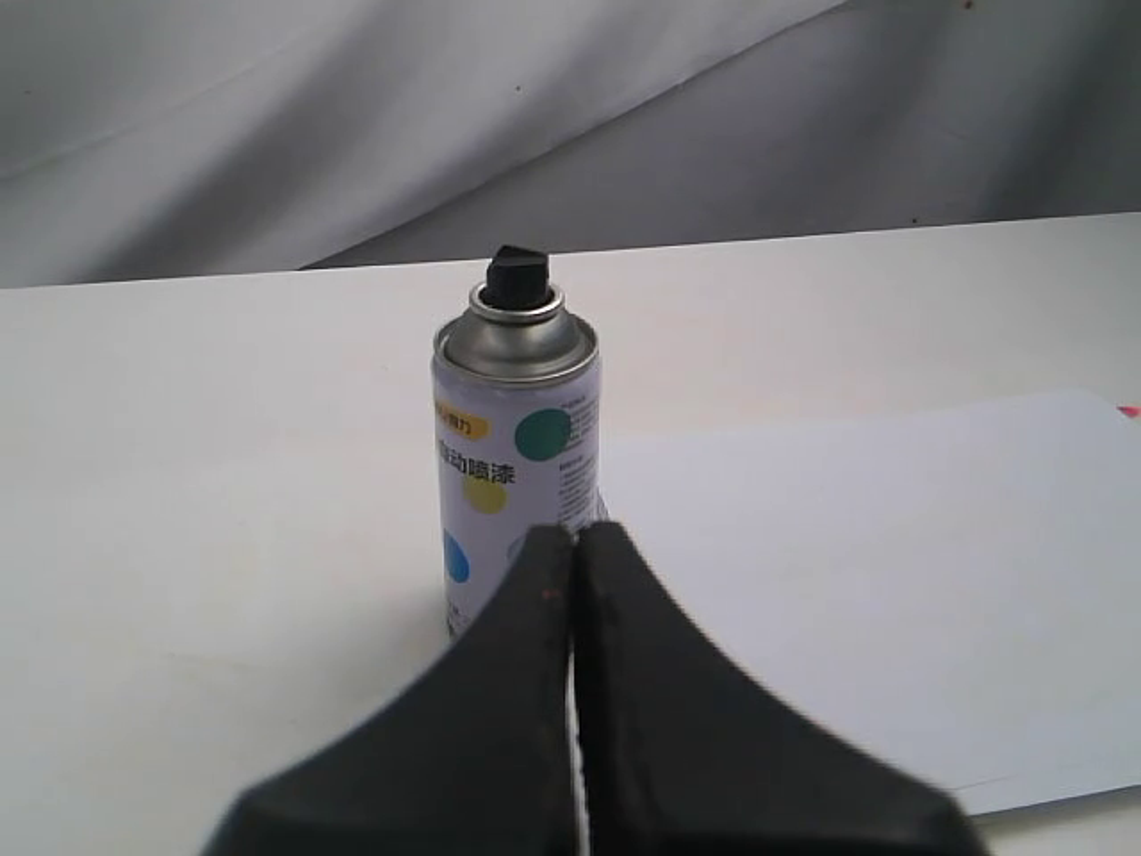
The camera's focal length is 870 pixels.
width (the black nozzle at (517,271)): 0.8 inches.
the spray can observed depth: 11.1 inches.
